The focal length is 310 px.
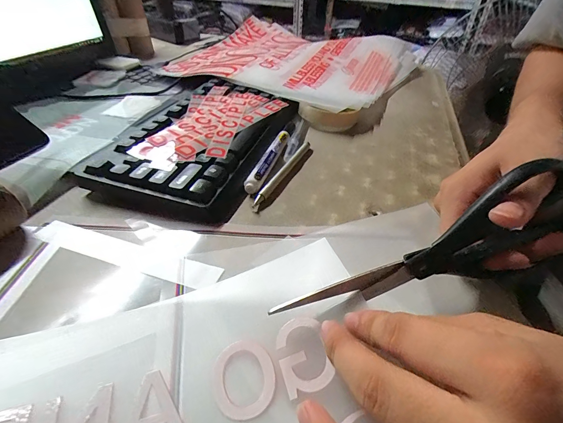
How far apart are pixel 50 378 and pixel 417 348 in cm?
17.9

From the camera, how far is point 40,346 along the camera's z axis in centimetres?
17.7

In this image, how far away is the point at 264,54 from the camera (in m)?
0.52

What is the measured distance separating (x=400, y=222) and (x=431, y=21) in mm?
2411

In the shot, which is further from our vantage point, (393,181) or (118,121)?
(118,121)

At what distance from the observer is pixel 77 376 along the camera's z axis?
0.17 meters

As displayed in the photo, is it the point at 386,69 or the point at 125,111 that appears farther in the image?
the point at 386,69

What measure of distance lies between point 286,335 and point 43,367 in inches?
5.05

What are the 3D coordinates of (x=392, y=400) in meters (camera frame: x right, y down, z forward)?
(0.041, 0.069, 0.112)

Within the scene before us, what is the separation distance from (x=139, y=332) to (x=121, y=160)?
16.7 centimetres

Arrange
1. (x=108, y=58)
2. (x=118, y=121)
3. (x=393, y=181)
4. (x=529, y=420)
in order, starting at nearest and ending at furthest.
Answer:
(x=529, y=420), (x=393, y=181), (x=118, y=121), (x=108, y=58)

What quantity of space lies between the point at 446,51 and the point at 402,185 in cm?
230.7

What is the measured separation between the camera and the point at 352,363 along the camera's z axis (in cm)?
13.0

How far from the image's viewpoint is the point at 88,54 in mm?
496

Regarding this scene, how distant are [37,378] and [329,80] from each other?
1.571ft

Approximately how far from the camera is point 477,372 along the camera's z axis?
10.1 centimetres

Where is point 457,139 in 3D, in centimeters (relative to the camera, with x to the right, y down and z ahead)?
(22.9, -9.3, 38.7)

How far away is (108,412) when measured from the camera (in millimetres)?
152

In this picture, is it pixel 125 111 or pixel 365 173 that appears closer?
pixel 365 173

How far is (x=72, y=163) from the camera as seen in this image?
303 millimetres

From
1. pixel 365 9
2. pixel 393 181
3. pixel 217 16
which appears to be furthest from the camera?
pixel 217 16

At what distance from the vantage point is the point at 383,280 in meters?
0.18

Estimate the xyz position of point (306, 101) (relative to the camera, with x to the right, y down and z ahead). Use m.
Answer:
(0.033, -0.147, 0.403)
